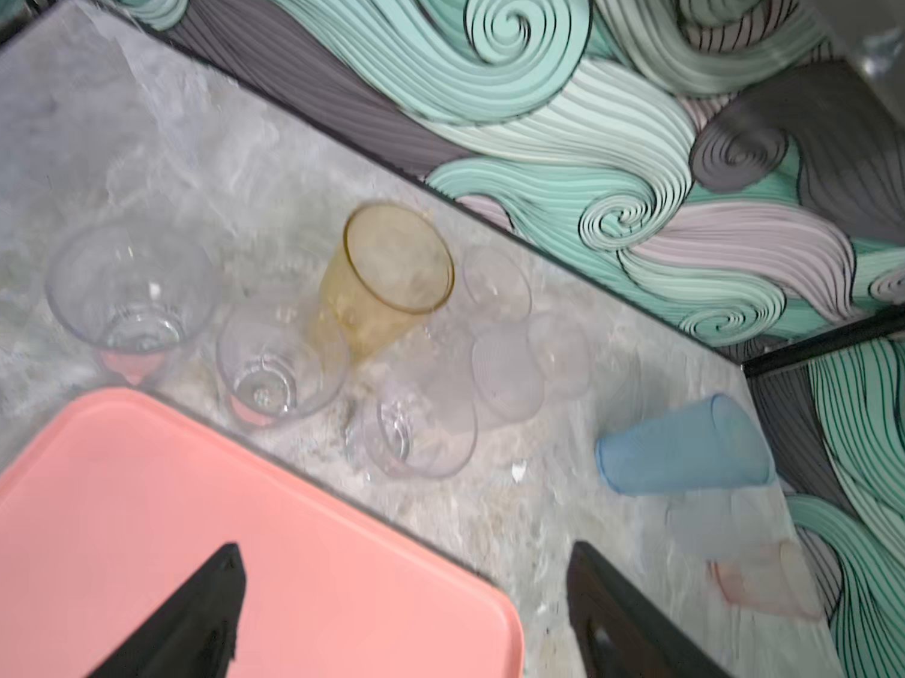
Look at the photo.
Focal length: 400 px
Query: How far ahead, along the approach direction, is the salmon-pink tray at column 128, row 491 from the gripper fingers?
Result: Estimated 0.127m.
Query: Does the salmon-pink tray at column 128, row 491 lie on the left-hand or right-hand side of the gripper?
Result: Left, as far as I can tell.
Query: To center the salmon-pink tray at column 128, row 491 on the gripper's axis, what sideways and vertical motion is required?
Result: Move the gripper 0.181m left and 0.122m down.
